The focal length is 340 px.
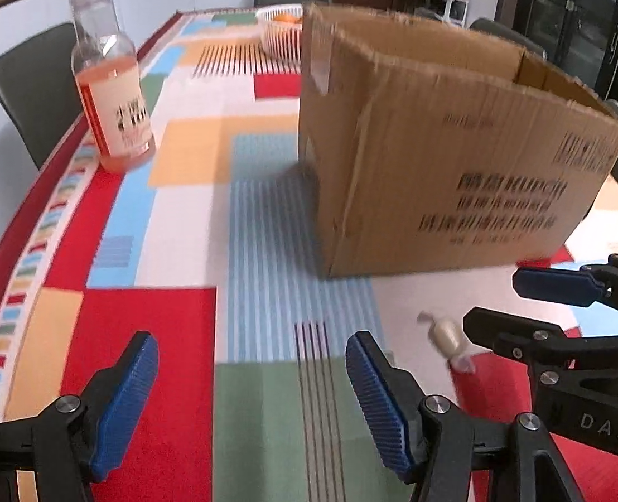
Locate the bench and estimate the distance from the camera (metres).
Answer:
[156,294], 0.215 metres

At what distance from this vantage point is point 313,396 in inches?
7.21

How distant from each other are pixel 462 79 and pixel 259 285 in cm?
17.5

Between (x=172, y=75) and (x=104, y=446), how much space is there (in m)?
0.542

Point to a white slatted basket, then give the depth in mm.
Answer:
(279, 34), 477 mm

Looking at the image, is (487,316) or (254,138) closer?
(487,316)

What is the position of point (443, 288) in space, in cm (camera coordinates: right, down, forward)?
(10.1, 2.7, 24.2)

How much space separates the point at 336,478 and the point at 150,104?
1.493ft

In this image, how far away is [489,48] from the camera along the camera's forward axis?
24.6cm

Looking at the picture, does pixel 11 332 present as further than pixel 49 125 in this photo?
No

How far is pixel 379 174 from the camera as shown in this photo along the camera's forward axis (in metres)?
0.167

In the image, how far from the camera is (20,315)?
181 millimetres

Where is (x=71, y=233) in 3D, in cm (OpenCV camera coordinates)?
(-19.8, -1.4, 23.8)

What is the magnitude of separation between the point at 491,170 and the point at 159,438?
237mm

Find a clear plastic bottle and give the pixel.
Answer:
[111,93]

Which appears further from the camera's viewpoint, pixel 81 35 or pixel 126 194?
pixel 126 194

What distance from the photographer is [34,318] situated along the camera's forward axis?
0.599ft

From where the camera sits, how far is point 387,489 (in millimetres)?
150

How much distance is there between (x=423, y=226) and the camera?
0.202 meters

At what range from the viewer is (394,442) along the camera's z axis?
76mm
